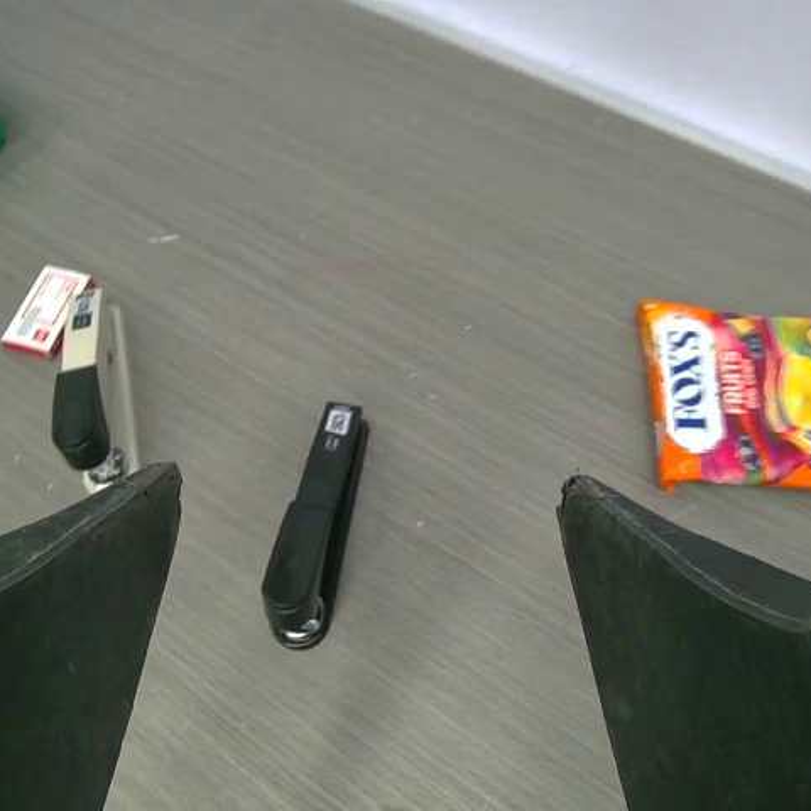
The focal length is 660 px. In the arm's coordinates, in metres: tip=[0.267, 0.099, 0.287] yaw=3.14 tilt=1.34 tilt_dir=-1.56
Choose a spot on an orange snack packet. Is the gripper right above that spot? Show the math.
Orange snack packet: at (766, 401)
Going straight down, the gripper lands at: (388, 643)
Error right in the picture ≈ 0.243 m
Error up in the picture ≈ 0.142 m
Picture right, in the arm's axes = (cos(yaw), sin(yaw)) = (cos(3.14), sin(3.14)) = (-1.000, 0.002)
Picture up, in the arm's axes = (-sin(yaw), cos(yaw)) = (-0.002, -1.000)
Move = error right × picture right + error up × picture up = 0.243 × (-1.000, 0.002) + 0.142 × (-0.002, -1.000) = (-0.243, -0.142) m
Target = tip + move = (0.267, 0.099) + (-0.243, -0.142) = (0.024, -0.043) m
Distance to move = √((-0.243)² + (-0.142)²) = 0.281 m
Lined up (within 0.02 m)? 0.281 ≥ 0.02, so no
